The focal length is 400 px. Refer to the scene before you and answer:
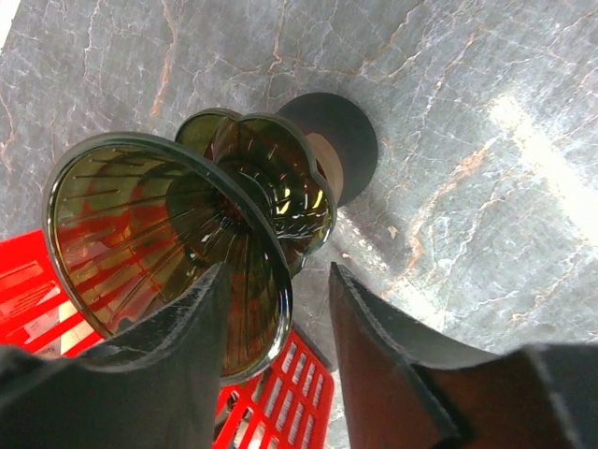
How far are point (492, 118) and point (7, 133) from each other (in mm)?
496

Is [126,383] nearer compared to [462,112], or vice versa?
[126,383]

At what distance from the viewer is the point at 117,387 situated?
44 millimetres

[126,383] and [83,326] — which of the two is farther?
[83,326]

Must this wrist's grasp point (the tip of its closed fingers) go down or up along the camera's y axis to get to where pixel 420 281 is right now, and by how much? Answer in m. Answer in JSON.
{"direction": "down", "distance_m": 0.030}

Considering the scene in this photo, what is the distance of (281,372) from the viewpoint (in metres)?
0.349

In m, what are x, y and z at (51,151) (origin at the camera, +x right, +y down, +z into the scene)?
(-0.272, -0.081, 0.431)

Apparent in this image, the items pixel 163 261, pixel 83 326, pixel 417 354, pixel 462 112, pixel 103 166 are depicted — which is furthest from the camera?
pixel 462 112

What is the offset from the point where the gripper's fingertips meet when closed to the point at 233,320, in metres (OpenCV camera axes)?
(-0.021, 0.023, 0.023)

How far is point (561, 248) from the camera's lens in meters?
0.293

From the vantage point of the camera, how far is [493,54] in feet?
0.857

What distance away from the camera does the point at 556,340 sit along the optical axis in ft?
1.054

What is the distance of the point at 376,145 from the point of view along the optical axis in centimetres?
30.7

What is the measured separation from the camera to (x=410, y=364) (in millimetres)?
62

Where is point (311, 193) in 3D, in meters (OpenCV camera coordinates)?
(0.006, -0.015, 0.191)

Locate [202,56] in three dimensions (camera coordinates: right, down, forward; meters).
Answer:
(-0.080, -0.139, 0.329)

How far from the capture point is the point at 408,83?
0.285 meters

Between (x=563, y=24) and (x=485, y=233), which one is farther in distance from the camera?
(x=485, y=233)

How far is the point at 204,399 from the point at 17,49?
455mm

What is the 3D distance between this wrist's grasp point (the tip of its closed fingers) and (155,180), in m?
0.069

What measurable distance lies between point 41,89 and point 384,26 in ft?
1.140

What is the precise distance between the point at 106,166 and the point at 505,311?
1.020 ft

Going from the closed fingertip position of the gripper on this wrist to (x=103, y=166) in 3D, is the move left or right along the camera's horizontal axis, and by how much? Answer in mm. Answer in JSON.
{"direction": "left", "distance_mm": 64}

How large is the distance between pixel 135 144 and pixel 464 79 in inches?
9.08

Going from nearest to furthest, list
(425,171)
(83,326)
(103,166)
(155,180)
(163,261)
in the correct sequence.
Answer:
1. (103,166)
2. (155,180)
3. (163,261)
4. (83,326)
5. (425,171)

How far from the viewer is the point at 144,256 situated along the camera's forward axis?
0.186 m

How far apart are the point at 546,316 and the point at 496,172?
0.123 meters
